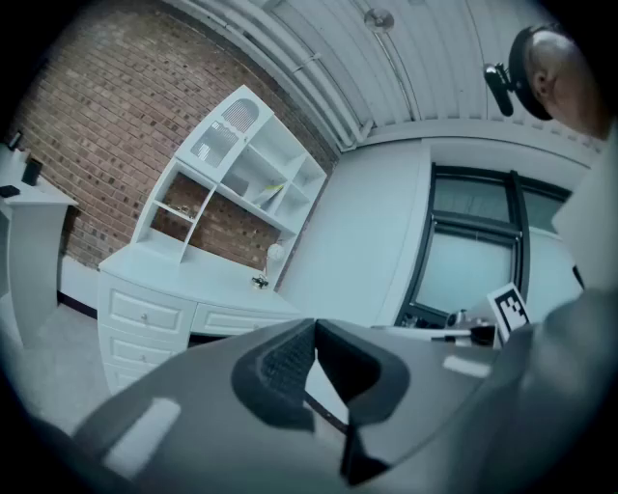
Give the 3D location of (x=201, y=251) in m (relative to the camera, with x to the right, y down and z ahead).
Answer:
(-0.826, 0.039, 0.924)

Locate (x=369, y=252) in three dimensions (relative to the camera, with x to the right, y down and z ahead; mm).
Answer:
(448, 50, 1120)

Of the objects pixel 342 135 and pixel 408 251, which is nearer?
pixel 408 251

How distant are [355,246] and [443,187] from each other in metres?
1.17

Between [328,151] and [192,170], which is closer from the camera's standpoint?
[192,170]

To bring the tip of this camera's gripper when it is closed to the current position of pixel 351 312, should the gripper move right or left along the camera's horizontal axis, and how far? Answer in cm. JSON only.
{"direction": "right", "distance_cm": 28.0}

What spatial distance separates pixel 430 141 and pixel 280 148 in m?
1.54

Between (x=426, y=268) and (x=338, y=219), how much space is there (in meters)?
0.93

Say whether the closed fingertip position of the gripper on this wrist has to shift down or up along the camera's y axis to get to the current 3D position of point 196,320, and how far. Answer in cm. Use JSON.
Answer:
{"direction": "down", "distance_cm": 25.3}

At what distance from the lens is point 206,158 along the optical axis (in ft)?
2.07

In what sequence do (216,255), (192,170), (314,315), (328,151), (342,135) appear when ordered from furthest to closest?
(328,151)
(342,135)
(314,315)
(216,255)
(192,170)

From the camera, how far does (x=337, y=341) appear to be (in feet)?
0.26

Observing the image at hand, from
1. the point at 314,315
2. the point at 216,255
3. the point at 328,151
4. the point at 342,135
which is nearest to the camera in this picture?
the point at 216,255

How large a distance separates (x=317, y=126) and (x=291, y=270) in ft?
5.66

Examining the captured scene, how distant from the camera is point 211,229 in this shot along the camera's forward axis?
99.1 centimetres

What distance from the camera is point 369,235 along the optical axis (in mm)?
1175

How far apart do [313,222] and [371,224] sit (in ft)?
2.14

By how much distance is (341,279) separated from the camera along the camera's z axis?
1.17m

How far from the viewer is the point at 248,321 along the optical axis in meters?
0.64

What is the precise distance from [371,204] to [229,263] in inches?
52.36

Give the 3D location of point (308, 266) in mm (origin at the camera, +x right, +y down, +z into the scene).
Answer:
(-46, 203, 1411)

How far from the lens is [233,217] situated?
1093mm

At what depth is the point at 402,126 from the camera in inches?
48.54

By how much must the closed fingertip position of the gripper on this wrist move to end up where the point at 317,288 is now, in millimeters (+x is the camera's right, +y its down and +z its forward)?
(28, 319, 1152)

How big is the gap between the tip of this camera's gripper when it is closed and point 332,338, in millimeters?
28

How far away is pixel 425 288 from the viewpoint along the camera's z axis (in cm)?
100.8

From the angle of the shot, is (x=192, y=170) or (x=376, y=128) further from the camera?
(x=376, y=128)
